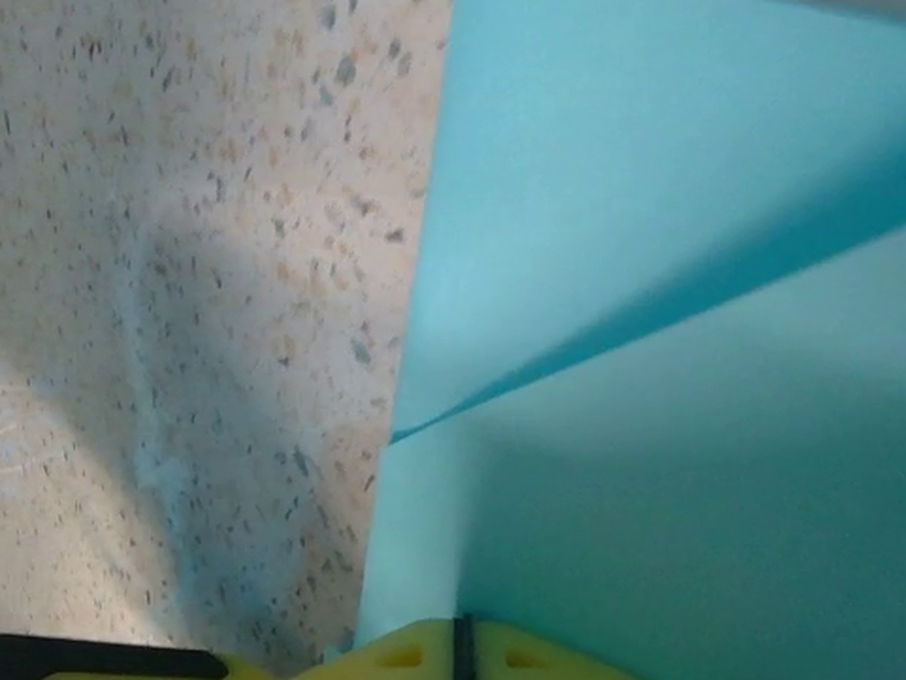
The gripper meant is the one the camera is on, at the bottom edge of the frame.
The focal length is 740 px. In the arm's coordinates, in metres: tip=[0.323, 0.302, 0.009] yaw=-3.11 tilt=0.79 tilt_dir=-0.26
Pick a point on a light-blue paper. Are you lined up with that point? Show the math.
Light-blue paper: at (724, 439)
Where the gripper would land, going straight down: (480, 651)
Error right in the image ≈ 0.030 m
Error up in the image ≈ 0.035 m
Image right, in the arm's axes = (cos(yaw), sin(yaw)) = (cos(-3.11), sin(-3.11)) = (-1.000, -0.032)
Image up, in the arm's axes = (-sin(yaw), cos(yaw)) = (0.032, -1.000)
Move = error right * image right + error up * image up = 0.030 * (-1.000, -0.032) + 0.035 * (0.032, -1.000) = (-0.029, -0.036) m
New position = tip + move = (0.323, 0.302) + (-0.029, -0.036) = (0.294, 0.266) m
Distance to move = sqrt((-0.029)^2 + (-0.036)^2) = 0.046 m
Lined up (within 0.02 m)? 0.046 >= 0.02, so no
